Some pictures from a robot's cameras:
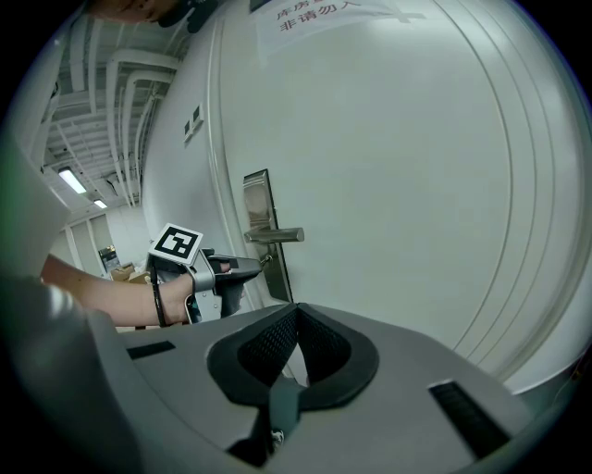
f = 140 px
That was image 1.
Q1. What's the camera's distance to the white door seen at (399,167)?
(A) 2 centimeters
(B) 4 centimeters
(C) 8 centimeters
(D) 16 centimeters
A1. (D) 16 centimeters

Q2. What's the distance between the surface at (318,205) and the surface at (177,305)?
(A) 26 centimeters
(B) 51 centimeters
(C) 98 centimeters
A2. (A) 26 centimeters

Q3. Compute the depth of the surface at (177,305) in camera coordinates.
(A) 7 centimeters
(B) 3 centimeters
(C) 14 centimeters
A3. (C) 14 centimeters

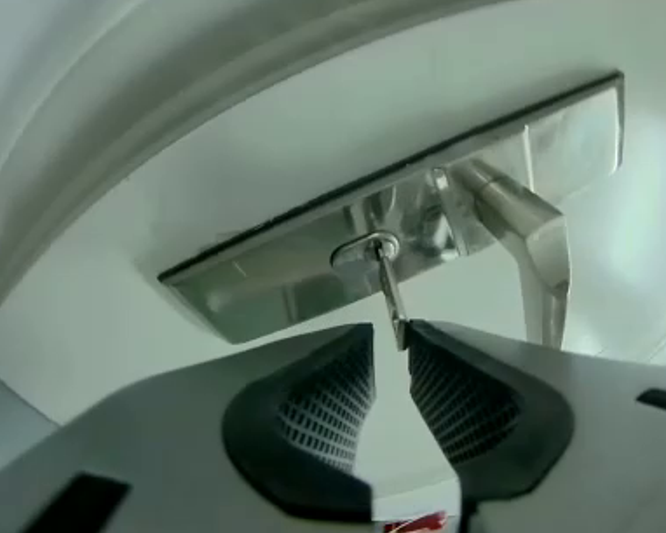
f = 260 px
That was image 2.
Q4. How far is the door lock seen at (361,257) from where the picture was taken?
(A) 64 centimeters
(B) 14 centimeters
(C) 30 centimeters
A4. (B) 14 centimeters

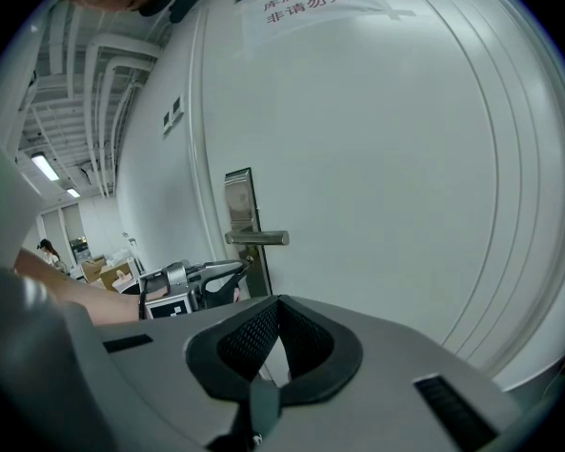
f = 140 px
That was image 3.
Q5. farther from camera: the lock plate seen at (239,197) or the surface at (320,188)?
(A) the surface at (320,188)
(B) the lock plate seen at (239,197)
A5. (B) the lock plate seen at (239,197)

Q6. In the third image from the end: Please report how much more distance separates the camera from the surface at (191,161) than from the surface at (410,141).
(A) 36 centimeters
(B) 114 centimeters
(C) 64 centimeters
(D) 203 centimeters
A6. (A) 36 centimeters

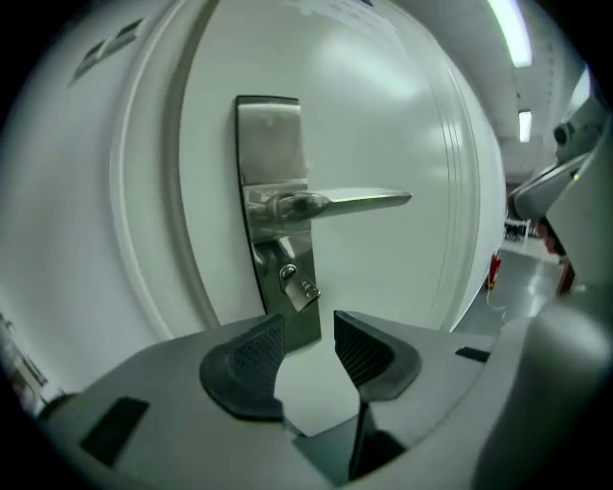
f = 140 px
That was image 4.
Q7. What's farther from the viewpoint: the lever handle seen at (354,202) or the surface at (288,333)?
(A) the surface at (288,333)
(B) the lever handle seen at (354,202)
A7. (A) the surface at (288,333)

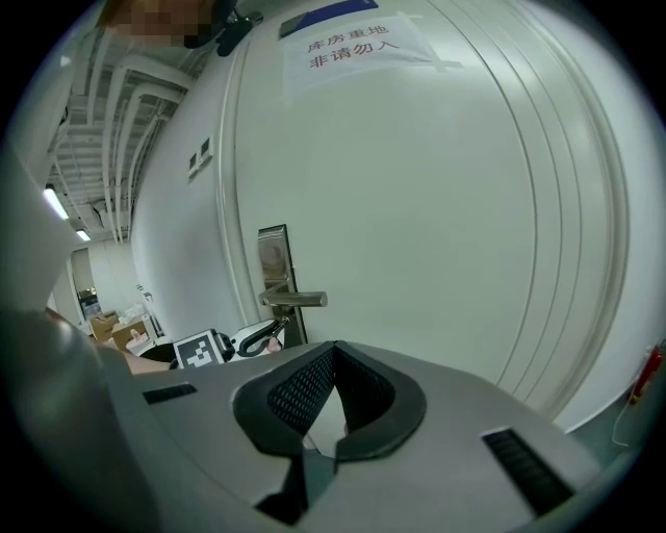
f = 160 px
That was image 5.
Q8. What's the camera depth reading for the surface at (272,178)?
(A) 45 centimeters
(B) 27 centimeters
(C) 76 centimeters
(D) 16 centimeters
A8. (B) 27 centimeters

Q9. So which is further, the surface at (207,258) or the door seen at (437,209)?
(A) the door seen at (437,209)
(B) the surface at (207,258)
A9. (B) the surface at (207,258)

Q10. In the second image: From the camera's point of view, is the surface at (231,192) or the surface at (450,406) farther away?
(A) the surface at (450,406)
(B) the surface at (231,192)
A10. (B) the surface at (231,192)

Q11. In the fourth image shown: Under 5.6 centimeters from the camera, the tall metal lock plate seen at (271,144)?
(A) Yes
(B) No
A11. (B) No

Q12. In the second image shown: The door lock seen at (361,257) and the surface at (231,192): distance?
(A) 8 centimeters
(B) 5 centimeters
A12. (A) 8 centimeters

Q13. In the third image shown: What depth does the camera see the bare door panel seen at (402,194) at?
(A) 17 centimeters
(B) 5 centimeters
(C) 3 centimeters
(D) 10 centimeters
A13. (A) 17 centimeters

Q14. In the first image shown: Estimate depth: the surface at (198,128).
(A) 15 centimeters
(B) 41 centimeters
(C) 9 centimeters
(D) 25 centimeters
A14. (B) 41 centimeters

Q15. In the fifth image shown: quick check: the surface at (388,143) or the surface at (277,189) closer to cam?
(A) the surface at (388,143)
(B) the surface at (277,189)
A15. (A) the surface at (388,143)

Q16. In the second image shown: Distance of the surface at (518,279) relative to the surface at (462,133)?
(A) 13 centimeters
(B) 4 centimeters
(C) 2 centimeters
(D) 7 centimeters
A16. (A) 13 centimeters

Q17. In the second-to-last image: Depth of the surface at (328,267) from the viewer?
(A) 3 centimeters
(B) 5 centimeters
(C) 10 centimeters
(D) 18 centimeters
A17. (D) 18 centimeters

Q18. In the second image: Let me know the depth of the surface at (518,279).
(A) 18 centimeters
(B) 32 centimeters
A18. (A) 18 centimeters

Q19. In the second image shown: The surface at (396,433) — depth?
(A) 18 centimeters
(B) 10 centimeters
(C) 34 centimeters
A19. (C) 34 centimeters

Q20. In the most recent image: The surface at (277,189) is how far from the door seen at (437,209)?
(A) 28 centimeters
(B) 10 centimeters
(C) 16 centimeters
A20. (A) 28 centimeters

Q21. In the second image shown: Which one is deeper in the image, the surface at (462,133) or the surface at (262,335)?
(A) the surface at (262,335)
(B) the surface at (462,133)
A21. (A) the surface at (262,335)

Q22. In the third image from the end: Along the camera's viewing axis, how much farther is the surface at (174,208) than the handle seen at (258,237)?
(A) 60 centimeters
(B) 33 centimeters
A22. (B) 33 centimeters

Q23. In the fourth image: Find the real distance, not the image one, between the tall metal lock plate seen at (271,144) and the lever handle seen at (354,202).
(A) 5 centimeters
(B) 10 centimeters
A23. (B) 10 centimeters

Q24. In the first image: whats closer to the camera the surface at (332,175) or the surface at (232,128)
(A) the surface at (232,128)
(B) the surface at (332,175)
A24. (B) the surface at (332,175)

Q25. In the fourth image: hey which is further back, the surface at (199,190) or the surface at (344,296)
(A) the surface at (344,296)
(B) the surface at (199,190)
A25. (A) the surface at (344,296)

